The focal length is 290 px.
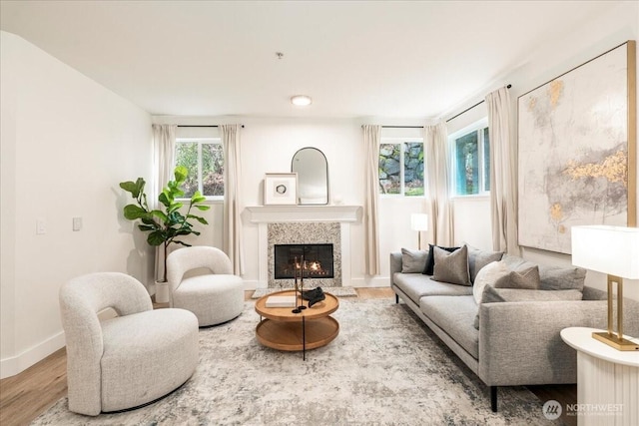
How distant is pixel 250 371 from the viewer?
7.61 ft

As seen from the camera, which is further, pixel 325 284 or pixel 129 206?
pixel 325 284

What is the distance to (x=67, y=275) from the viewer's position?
2.89 meters

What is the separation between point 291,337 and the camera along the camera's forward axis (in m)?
2.64

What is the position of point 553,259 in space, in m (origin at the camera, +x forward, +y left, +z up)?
(2.65, -2.14, -0.43)

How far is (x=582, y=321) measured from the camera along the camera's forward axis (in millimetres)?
1774

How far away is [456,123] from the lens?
4.29 meters

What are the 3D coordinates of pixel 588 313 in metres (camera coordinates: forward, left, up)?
(1.78, -1.66, -0.62)

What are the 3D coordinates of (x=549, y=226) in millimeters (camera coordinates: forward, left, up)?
(2646, -2101, -128)

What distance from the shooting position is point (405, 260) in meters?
3.71

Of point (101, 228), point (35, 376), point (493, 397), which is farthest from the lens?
point (101, 228)

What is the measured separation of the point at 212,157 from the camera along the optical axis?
482 centimetres

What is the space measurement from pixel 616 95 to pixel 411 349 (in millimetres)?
2521

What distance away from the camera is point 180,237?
15.2 ft

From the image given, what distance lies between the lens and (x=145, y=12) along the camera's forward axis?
2133 millimetres

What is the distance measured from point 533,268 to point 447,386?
108 centimetres

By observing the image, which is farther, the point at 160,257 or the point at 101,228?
the point at 160,257

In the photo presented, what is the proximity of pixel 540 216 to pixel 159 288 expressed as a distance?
15.4 feet

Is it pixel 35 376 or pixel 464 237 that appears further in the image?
pixel 464 237

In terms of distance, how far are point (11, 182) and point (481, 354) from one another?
3757mm

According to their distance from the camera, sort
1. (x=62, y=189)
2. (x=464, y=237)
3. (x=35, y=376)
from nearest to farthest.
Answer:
(x=35, y=376) < (x=62, y=189) < (x=464, y=237)

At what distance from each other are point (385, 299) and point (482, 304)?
2.36 meters

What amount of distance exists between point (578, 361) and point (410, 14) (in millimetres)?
2504
